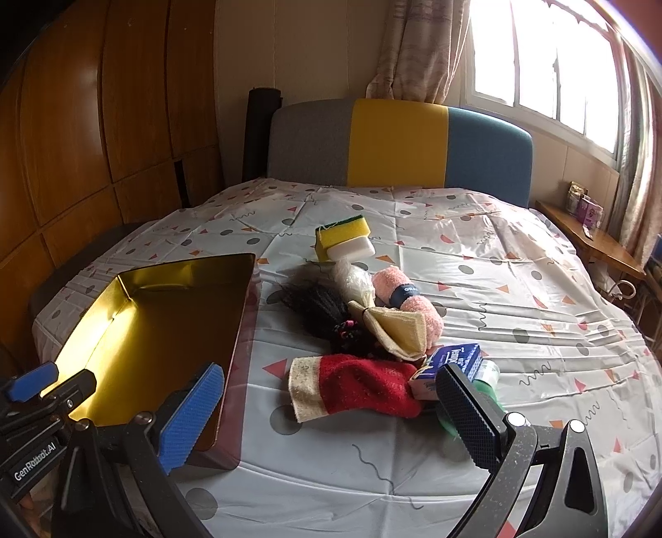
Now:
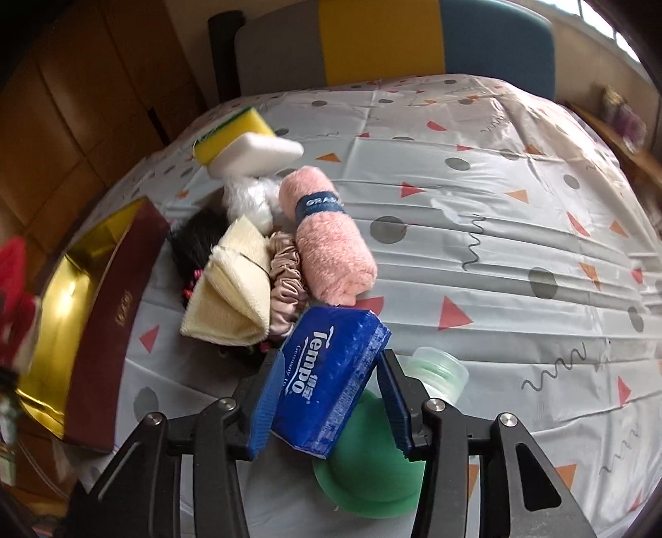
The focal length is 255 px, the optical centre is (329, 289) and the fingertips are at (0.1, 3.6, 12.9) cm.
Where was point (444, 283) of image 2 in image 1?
[470, 337]
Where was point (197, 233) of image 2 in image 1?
[321, 295]
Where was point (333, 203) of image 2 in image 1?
[417, 291]
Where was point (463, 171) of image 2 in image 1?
[470, 275]
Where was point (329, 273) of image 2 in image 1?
[430, 326]
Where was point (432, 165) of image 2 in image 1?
[451, 270]
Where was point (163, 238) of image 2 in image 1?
[259, 294]
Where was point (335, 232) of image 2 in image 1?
[428, 306]
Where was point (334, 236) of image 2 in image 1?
[428, 308]
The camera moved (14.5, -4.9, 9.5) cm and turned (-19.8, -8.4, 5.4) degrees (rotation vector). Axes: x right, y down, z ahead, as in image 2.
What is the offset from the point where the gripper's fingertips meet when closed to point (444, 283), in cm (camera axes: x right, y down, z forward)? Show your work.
Same point in image 1: (470, 337)
Lens distortion: too large to triangulate
Depth by eye ≈ 16.5 cm
Right of the camera ≈ 8.0 cm
Down from the camera ≈ -0.4 cm
Offset = (right, down, depth) - fingertips = (8.0, -0.4, 16.5) - (0.1, 3.6, 12.9) = (7.9, -4.0, 3.6) cm
Between the fingers? no
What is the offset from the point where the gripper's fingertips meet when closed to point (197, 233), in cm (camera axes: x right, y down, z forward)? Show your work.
Same point in image 1: (321, 295)
Lens distortion: too large to triangulate
Depth by eye ≈ 19.7 cm
Right of the camera ≈ -11.5 cm
Down from the camera ≈ -4.9 cm
Offset = (right, down, depth) - fingertips = (-11.5, -4.9, 19.7) - (0.1, 3.6, 12.9) = (-11.6, -8.5, 6.8) cm
Between the fingers? no
